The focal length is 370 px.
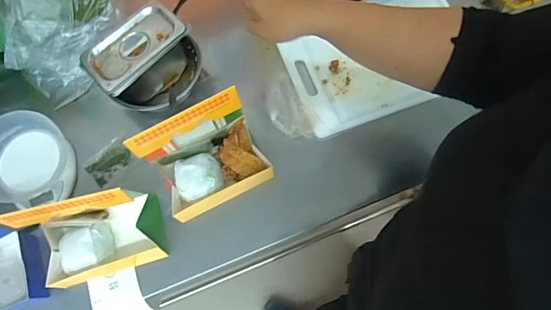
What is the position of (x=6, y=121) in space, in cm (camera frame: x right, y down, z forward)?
(-45.0, -5.6, 62.4)

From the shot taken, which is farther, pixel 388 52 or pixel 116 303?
pixel 116 303

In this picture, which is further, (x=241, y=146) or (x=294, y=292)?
(x=294, y=292)

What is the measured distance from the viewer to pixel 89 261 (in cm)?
58.2

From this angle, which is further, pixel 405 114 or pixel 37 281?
pixel 405 114

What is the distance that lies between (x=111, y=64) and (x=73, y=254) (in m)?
0.315

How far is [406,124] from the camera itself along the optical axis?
0.679 m

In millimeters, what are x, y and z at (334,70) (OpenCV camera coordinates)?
(111, -159, 697)

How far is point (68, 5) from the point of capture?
68.6cm

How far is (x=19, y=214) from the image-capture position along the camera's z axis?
491mm

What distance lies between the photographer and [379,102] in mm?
681

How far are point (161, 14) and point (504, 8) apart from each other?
5.529 ft

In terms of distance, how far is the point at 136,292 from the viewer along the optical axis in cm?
61.2

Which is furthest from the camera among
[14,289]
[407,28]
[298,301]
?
[298,301]

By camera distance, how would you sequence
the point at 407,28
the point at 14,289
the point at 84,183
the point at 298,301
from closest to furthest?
the point at 407,28 < the point at 14,289 < the point at 84,183 < the point at 298,301

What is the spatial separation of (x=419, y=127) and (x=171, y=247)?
0.485 m

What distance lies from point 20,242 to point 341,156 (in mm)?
556

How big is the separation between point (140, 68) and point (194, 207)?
243 mm

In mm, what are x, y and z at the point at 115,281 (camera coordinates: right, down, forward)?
(-260, 207, 607)

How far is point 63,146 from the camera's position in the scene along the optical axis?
0.659 metres

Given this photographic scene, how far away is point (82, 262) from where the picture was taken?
0.585 meters

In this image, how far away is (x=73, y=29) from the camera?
668 millimetres

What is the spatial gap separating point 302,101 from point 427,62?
247mm
